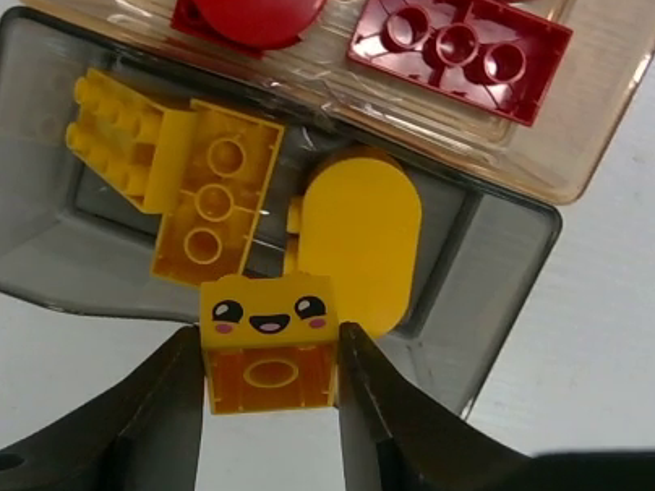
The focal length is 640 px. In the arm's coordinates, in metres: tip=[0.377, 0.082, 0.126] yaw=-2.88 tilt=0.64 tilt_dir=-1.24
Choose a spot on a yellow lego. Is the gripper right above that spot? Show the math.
Yellow lego: at (268, 328)
Where the gripper would land: (272, 338)
Error right in the image ~ -0.001 m
Error up in the image ~ 0.003 m
Image right, in the arm's axes = (cos(yaw), sin(yaw)) = (cos(-2.88), sin(-2.88)) = (-0.966, -0.259)
Image up, in the arm's axes = (-sin(yaw), cos(yaw)) = (0.259, -0.966)
Move = error right * image right + error up * image up = -0.001 * (-0.966, -0.259) + 0.003 * (0.259, -0.966) = (0.002, -0.003) m
Target = tip + move = (0.377, 0.082) + (0.002, -0.003) = (0.379, 0.079) m
Length of the move = sqrt(0.002**2 + (-0.003)**2) = 0.004 m
Lined up (within 0.02 m)? 0.004 < 0.02, so yes
